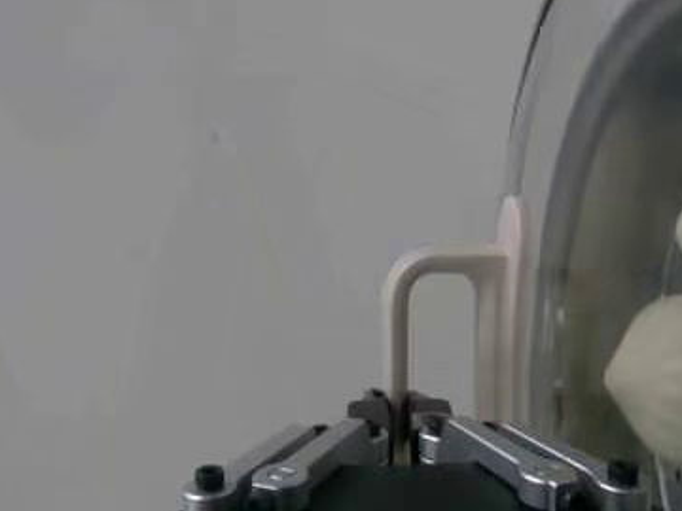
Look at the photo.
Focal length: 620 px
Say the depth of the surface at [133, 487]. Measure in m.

0.538 m

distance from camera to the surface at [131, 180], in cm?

54.4 cm

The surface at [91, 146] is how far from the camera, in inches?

21.6 in

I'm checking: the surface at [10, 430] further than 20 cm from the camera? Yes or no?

yes

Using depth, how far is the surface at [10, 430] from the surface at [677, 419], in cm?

52.6 cm

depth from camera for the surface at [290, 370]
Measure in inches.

21.0 in

